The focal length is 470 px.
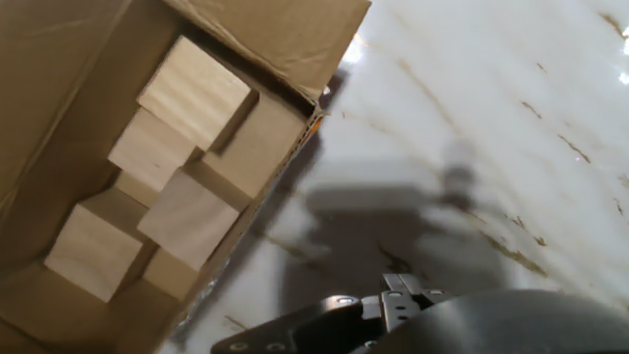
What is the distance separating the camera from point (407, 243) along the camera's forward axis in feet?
1.405

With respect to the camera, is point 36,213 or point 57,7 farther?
point 36,213

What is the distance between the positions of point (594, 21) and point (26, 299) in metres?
0.491

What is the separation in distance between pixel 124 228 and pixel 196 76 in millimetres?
130

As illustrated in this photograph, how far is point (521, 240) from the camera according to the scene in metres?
0.426

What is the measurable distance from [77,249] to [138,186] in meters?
0.079

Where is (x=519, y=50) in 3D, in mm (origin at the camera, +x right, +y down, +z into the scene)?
(176, -109, 402)

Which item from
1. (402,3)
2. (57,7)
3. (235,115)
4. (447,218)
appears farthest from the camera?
(447,218)

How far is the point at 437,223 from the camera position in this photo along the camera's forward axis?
42.5 cm

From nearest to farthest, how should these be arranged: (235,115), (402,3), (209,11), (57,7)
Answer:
(57,7), (209,11), (235,115), (402,3)

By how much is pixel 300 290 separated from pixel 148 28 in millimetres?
258

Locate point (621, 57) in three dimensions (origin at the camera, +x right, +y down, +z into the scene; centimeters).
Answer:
(26.4, -10.3, 40.2)

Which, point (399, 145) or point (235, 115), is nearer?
point (235, 115)

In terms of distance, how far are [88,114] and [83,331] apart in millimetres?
154

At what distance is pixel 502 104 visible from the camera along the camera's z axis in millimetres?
409

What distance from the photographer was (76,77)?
0.850 feet

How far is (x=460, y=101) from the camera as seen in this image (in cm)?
40.9

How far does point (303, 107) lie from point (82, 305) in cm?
23.1

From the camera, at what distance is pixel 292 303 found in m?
0.438

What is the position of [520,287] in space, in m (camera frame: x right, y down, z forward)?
(0.190, 0.101, 0.432)

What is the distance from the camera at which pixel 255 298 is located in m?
0.437

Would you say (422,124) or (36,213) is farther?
(422,124)

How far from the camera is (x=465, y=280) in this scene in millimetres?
432
